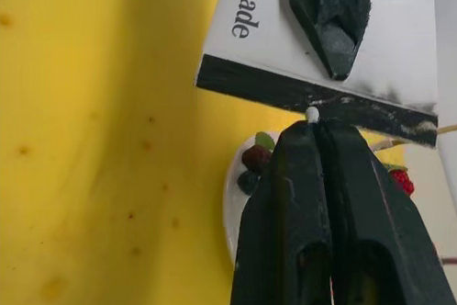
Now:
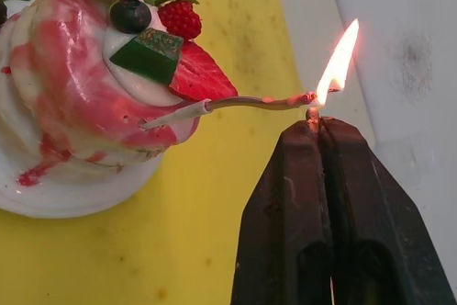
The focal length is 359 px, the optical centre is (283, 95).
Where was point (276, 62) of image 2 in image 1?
hidden
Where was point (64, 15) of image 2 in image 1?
hidden
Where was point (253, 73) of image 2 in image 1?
hidden
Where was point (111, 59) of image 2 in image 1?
hidden
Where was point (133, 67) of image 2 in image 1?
hidden
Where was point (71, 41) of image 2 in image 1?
hidden
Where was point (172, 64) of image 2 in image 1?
hidden
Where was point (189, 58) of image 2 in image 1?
hidden
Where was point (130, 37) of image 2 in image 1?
hidden
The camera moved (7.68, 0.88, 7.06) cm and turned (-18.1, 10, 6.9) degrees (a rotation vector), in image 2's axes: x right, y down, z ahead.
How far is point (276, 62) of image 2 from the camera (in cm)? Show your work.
Same point in image 1: hidden, so can't triangulate
Estimated depth ≈ 39.8 cm
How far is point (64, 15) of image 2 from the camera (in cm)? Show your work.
Same point in image 1: hidden, so can't triangulate
Estimated depth ≈ 13.1 cm
